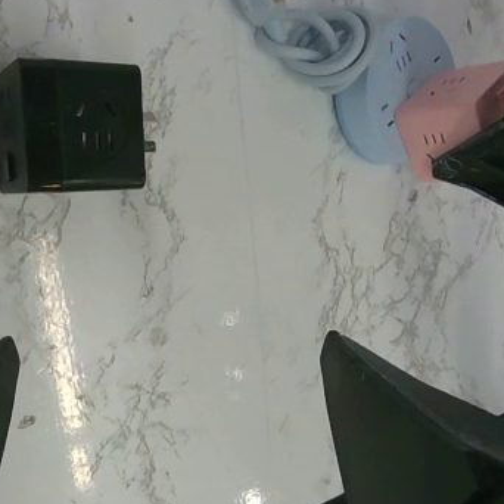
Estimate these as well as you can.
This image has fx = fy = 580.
The black cube adapter near 68,117 is located 15.0 centimetres from the end effector's fingertips.
